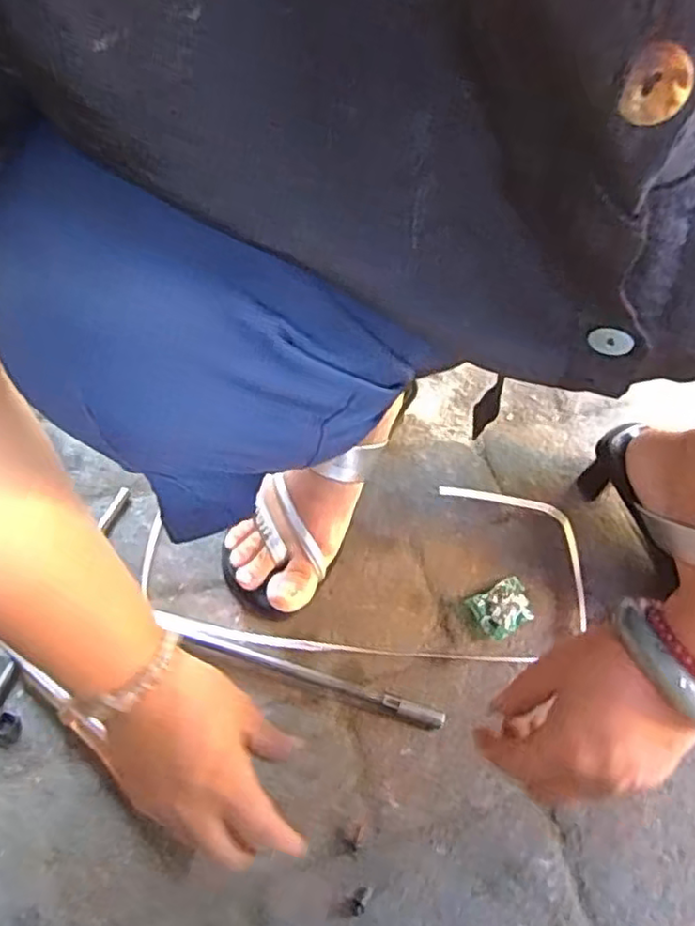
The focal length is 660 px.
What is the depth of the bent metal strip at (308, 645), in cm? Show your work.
Opposite edges: (140, 573), (583, 576)
True size ≈ 36.4 cm
Apparent size = √((583 - 140)² + (576 - 573)²) = 443 px
Distance = focal length · true size / apparent size = 660 · 36.4 / 443 = 54.2 cm
